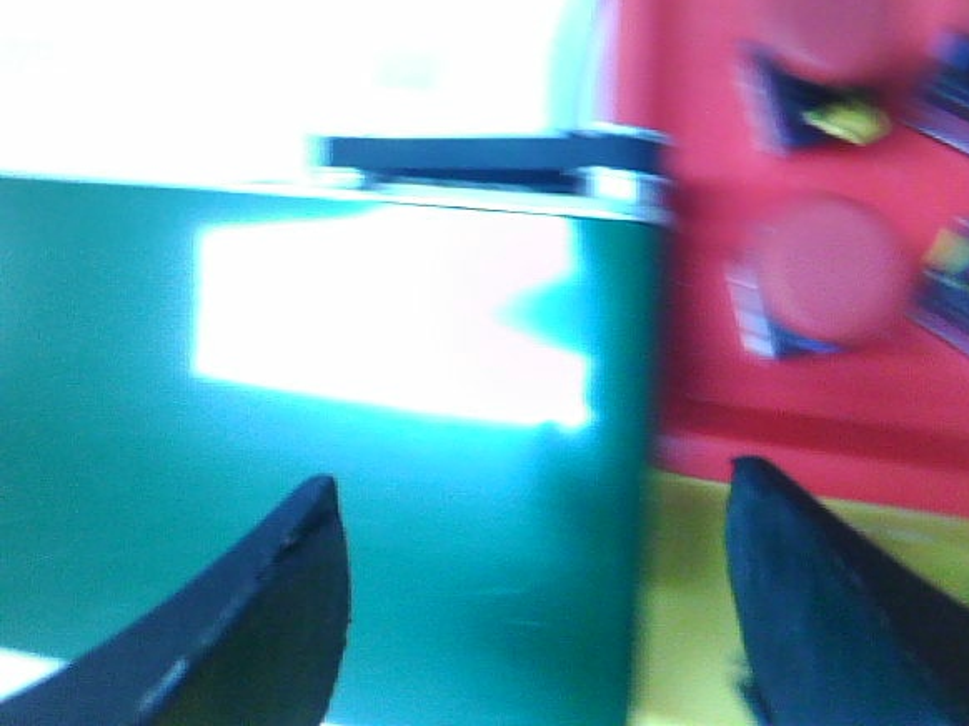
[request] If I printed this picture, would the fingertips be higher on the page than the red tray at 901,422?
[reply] no
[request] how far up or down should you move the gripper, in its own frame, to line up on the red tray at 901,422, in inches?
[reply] down: 2.5 in
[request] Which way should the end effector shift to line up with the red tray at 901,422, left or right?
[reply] right
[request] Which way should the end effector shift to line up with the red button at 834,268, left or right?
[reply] right
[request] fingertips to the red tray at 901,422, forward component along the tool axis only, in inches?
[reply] 5.9 in
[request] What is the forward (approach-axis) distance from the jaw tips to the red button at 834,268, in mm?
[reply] 105 mm
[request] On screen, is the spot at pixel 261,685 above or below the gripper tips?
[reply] below
